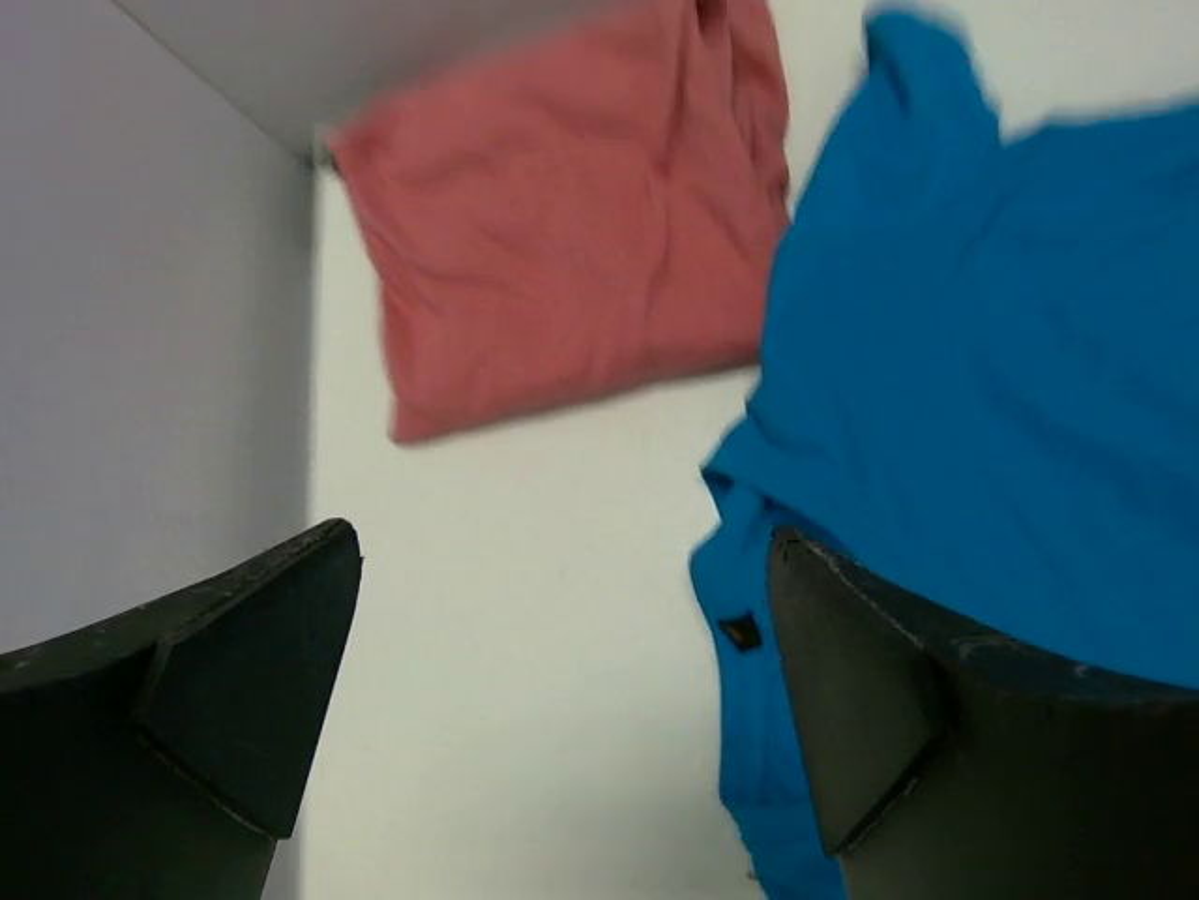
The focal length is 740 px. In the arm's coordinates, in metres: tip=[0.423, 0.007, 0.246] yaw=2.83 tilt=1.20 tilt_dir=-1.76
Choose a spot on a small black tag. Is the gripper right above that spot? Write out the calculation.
Small black tag: pixel (742, 632)
Going straight down, the gripper lands at: (716, 621)
Gap right in the picture ≈ 0.011 m
Gap up in the picture ≈ -0.006 m
Picture right, in the arm's axes = (cos(yaw), sin(yaw)) = (cos(2.83), sin(2.83)) = (-0.952, 0.307)
Picture up, in the arm's axes = (-sin(yaw), cos(yaw)) = (-0.307, -0.952)
Move = gap right × picture right + gap up × picture up = 0.011 × (-0.952, 0.307) + (-0.006) × (-0.307, -0.952) = (-0.009, 0.009) m
Target = tip + move = (0.423, 0.007) + (-0.009, 0.009) = (0.414, 0.016) m
Length of the move = √((-0.009)² + 0.009²) = 0.013 m
Lined up (within 0.02 m)? 0.013 < 0.02, so yes
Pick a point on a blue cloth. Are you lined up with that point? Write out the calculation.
Blue cloth: pixel (971, 411)
Going straight down, the gripper lands at: (716, 621)
Gap right in the picture ≈ 0.122 m
Gap up in the picture ≈ 0.095 m
Picture right, in the arm's axes = (cos(yaw), sin(yaw)) = (cos(2.83), sin(2.83)) = (-0.952, 0.307)
Picture up, in the arm's axes = (-sin(yaw), cos(yaw)) = (-0.307, -0.952)
Move = gap right × picture right + gap up × picture up = 0.122 × (-0.952, 0.307) + 0.095 × (-0.307, -0.952) = (-0.145, -0.053) m
Target = tip + move = (0.423, 0.007) + (-0.145, -0.053) = (0.278, -0.046) m
Length of the move = √((-0.145)² + (-0.053)²) = 0.154 m
Lined up (within 0.02 m)? 0.154 ≥ 0.02, so no
